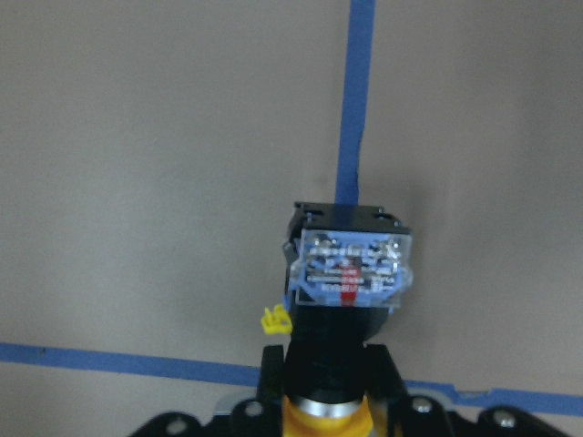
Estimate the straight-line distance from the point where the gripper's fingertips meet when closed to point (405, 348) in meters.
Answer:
0.05

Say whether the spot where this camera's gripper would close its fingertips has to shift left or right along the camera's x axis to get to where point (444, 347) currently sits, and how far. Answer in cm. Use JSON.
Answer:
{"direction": "right", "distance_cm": 5.5}

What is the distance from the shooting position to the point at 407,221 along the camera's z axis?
179mm

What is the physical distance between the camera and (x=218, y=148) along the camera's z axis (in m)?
0.18

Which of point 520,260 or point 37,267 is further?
point 37,267

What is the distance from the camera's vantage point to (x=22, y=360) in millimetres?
205

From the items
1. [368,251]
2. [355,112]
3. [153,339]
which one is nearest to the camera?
[368,251]

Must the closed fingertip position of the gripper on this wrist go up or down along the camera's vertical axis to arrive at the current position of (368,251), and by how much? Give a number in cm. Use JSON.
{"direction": "up", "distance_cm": 4.8}

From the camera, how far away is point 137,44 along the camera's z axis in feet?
0.59

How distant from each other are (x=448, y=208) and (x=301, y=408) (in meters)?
0.10

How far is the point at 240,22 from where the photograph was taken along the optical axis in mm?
175

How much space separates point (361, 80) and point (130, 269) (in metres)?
0.13

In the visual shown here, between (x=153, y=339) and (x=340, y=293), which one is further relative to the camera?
(x=153, y=339)

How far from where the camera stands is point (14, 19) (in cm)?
18.3

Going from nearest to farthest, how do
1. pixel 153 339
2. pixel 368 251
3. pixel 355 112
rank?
pixel 368 251 < pixel 355 112 < pixel 153 339

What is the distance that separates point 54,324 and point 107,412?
50mm

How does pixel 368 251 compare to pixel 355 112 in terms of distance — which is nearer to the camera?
pixel 368 251

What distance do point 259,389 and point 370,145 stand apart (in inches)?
4.13

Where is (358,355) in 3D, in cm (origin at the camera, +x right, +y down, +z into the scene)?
(2.2, 4.5, 14.1)

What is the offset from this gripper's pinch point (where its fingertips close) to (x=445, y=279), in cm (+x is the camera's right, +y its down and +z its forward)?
(5.3, -3.2, 2.1)

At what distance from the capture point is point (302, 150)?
0.588ft

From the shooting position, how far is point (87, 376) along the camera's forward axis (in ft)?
0.67

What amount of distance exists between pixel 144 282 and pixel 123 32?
0.11 metres

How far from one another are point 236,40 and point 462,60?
0.09m

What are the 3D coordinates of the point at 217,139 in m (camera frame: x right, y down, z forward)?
(-0.032, -0.035, 0.182)

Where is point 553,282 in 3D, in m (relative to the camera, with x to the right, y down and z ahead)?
(0.110, 0.026, 0.177)

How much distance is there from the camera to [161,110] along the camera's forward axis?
0.18 m
